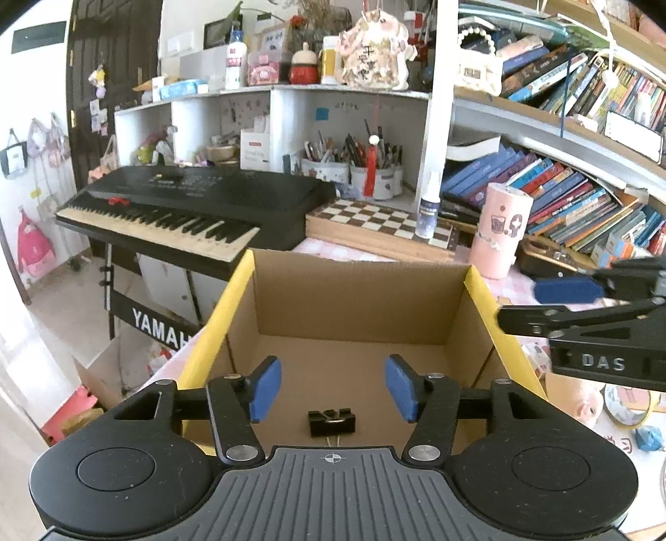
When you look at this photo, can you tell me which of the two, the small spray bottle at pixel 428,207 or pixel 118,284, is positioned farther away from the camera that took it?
pixel 118,284
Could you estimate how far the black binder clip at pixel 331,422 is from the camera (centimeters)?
25.3 centimeters
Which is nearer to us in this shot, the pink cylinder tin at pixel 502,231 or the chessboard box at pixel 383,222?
the pink cylinder tin
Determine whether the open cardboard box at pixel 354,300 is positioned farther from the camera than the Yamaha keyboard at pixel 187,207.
no
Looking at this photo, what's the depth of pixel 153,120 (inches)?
40.3 inches
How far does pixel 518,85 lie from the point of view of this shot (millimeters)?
459 millimeters
